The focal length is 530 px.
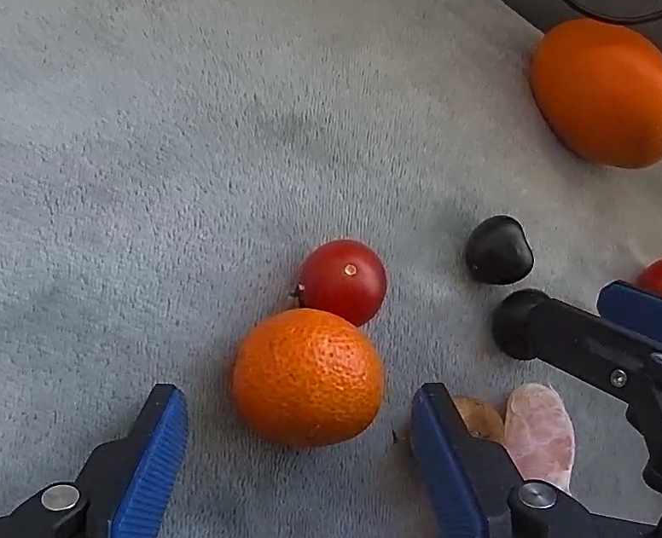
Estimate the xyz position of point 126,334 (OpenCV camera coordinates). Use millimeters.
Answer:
(-52, 17, 125)

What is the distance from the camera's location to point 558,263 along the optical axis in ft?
0.65

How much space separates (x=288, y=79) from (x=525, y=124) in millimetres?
109

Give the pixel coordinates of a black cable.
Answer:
(650,10)

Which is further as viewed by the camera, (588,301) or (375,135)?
(588,301)

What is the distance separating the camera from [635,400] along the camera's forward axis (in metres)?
0.12

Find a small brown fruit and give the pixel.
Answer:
(478,419)

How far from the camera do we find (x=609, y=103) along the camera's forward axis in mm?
185

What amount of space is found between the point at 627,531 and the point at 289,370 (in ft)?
0.25

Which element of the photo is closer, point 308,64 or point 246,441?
point 246,441

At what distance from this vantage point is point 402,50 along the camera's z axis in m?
0.19

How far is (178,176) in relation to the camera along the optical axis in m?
0.14

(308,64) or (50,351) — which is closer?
(50,351)

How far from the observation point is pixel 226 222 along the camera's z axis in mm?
146

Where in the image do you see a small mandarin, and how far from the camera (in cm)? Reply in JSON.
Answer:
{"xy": [307, 389], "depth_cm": 11.4}

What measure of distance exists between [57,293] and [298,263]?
68mm

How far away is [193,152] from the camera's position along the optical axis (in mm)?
147

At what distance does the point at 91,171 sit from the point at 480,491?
0.405ft

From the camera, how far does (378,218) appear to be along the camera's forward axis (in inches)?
6.61

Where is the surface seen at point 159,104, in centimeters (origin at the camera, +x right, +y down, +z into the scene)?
(-5.1, -4.9, 14.5)
